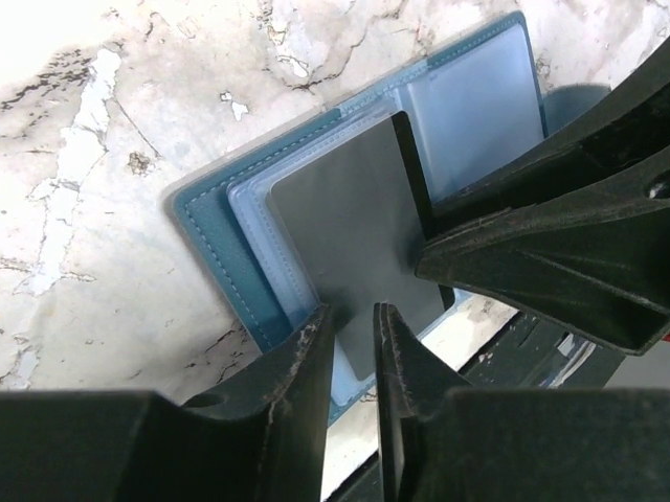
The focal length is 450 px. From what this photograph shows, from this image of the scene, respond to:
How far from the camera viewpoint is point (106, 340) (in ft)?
0.41

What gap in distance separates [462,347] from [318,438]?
0.12 meters

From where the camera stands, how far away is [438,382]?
0.08m

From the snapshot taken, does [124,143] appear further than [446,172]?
No

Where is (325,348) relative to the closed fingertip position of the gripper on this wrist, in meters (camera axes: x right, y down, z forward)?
(-0.010, 0.005, -0.030)

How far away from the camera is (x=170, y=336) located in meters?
0.13

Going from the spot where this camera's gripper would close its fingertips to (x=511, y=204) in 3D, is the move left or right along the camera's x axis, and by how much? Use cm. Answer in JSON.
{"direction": "right", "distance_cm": 5.5}

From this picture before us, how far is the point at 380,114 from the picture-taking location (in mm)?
152

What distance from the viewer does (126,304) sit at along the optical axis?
0.13m

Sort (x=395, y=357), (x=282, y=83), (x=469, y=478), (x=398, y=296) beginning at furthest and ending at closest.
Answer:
1. (x=398, y=296)
2. (x=282, y=83)
3. (x=395, y=357)
4. (x=469, y=478)

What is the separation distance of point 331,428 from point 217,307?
72 mm

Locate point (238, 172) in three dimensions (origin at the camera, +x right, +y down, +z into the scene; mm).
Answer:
(-27, -23, 133)

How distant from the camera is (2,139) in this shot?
105 mm

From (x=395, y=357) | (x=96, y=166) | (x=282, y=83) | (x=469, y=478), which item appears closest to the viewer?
(x=469, y=478)

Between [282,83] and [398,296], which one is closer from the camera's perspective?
[282,83]

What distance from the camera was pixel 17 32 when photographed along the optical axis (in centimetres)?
10.2

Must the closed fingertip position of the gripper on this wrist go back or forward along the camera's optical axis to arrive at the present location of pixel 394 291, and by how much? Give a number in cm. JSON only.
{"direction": "forward", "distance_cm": 1.9}

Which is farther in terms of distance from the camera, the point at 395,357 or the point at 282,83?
the point at 282,83

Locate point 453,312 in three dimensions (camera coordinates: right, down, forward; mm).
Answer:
(54, 28, 201)

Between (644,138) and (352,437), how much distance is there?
0.495ft

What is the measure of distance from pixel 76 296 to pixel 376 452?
13.7 centimetres

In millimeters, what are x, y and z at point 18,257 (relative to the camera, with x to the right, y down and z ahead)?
(-72, 2, 111)

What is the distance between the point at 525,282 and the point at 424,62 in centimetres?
8.7

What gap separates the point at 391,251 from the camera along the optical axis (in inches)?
6.40

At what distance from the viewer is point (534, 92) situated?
19.7 cm

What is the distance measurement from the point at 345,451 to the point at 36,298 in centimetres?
12.4

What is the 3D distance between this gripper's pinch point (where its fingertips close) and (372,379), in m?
0.04
